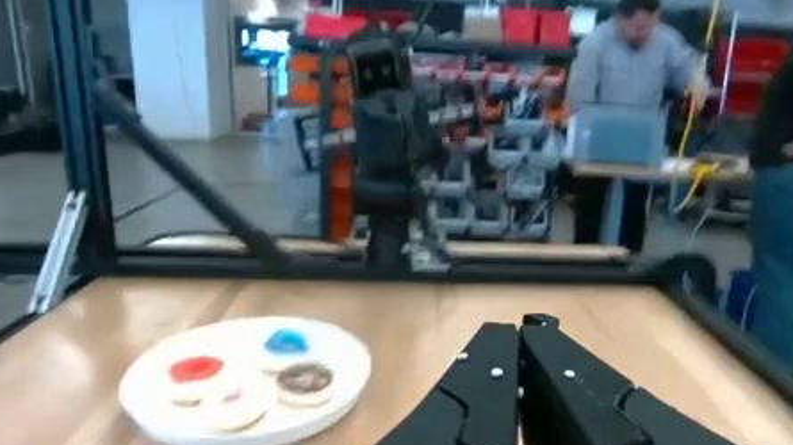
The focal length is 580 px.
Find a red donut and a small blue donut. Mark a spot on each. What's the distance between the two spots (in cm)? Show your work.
Red donut: at (200, 367), depth ≈ 46.5 cm
Small blue donut: at (287, 342), depth ≈ 52.7 cm
Difference in the image plane ≈ 5.4 cm
Depth difference = 52.7 - 46.5 = 6.2 cm
Distance = √(difference in the image plane² + depth difference²) = √(5.4² + 6.2²) = 8.2 cm
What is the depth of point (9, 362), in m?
0.502
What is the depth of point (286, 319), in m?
0.573
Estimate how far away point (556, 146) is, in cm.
225.2
